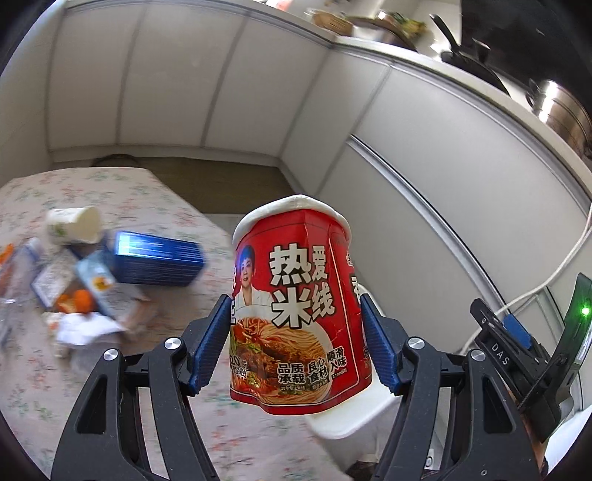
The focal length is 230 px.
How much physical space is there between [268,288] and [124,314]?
0.692 ft

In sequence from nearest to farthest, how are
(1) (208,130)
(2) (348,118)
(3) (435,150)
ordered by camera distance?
(3) (435,150)
(2) (348,118)
(1) (208,130)

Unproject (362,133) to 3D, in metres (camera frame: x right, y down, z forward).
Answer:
(0.216, -0.360, 0.671)

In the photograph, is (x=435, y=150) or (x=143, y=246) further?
(x=435, y=150)

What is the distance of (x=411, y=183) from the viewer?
0.544 m

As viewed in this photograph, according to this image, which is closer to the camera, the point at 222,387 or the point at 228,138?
the point at 222,387

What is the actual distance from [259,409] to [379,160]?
2.179ft

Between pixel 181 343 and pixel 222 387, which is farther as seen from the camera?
pixel 222 387

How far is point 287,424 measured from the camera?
20.4cm

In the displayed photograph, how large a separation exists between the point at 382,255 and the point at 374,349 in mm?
591

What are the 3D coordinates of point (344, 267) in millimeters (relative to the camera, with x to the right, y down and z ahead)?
(22, 12, 105)

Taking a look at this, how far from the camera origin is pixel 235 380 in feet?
0.295

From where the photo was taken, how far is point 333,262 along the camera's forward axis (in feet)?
0.330

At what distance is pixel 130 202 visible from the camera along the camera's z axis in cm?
32.7

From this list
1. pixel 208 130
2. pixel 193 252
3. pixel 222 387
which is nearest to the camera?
pixel 222 387

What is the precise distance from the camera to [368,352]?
0.093 meters

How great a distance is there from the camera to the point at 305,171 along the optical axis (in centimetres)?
94.4

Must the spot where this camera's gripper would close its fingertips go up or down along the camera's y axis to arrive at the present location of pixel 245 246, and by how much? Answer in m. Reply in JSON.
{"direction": "up", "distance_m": 0.033}

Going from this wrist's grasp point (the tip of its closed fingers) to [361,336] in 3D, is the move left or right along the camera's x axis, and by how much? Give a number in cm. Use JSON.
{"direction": "right", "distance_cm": 3.0}

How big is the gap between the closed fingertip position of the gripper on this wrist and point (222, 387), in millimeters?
174

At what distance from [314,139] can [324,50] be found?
0.441 meters

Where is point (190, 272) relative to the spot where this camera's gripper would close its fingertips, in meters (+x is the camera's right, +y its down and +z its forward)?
(-0.129, 0.002, 0.125)

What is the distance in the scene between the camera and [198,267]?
10.01 inches

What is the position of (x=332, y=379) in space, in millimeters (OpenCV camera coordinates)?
(14, 55, 79)

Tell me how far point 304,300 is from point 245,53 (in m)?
0.961

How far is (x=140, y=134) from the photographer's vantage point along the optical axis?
0.713 metres

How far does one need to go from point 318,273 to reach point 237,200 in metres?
0.841
